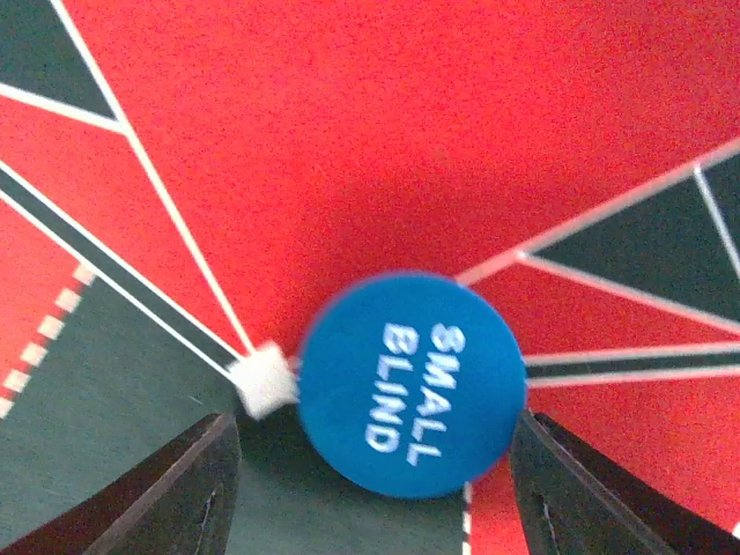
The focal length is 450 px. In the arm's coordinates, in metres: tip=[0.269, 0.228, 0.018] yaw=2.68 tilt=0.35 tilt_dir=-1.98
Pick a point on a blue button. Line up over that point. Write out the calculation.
Blue button: at (412, 384)
Spot straight below the gripper: (375, 440)
Offset right in the image: about 0.007 m
Offset up in the image: about 0.015 m
Image right, in the arm's axes = (cos(yaw), sin(yaw)) = (cos(2.68), sin(2.68)) = (-0.895, 0.445)
Image up, in the arm's axes = (-sin(yaw), cos(yaw)) = (-0.445, -0.895)
Move = offset right * image right + offset up * image up = 0.007 * (-0.895, 0.445) + 0.015 * (-0.445, -0.895) = (-0.013, -0.010) m
New position = tip + move = (0.269, 0.228) + (-0.013, -0.010) = (0.256, 0.218) m
Distance to move = sqrt((-0.013)^2 + (-0.010)^2) = 0.016 m
Lined up before moving (within 0.02 m)? 0.016 < 0.02, so yes
